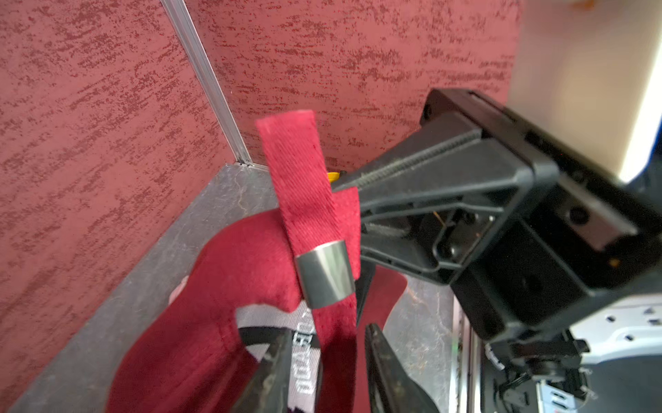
(1) How much left-right adjustment before the fingers are lined up with the strap, in centimeters? A rough figure will do.
Solution: Left by 1 centimetre
(2) how far from the silver metal buckle are the gripper tips right now
[centimeters] A rough figure will do.
Solution: 3 centimetres
(3) Determine the axial distance between the fingertips and the strap. [centimeters] A rough figure will do.
Solution: 1 centimetre
